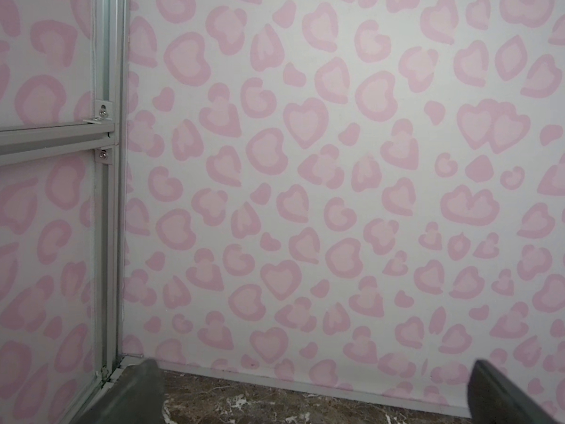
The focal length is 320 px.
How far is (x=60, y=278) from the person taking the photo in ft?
1.650

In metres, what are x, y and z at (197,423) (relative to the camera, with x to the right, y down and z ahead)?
(-0.128, 0.309, 0.525)

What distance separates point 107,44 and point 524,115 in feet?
2.125

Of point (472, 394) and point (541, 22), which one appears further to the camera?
point (541, 22)

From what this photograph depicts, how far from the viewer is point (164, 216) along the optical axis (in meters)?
0.571

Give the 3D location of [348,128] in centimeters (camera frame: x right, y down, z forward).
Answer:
(10.9, -12.8, 50.4)

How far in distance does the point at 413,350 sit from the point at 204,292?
16.14 inches

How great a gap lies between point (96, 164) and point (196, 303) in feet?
0.910

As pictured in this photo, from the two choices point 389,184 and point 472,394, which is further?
point 389,184

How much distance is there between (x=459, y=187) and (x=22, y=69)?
0.617 metres

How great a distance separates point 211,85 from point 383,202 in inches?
13.10

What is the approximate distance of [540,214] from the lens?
0.508 meters

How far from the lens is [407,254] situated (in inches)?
21.68

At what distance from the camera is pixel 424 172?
51.1cm

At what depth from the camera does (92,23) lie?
45.7cm

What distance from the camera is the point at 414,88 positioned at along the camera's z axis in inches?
18.86

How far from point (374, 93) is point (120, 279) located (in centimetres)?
53.4

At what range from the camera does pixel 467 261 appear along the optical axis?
543 millimetres

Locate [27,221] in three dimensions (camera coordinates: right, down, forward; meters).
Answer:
(-0.314, 0.009, 0.427)

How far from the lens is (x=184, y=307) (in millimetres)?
617

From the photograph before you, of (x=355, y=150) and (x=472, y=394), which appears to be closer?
(x=472, y=394)
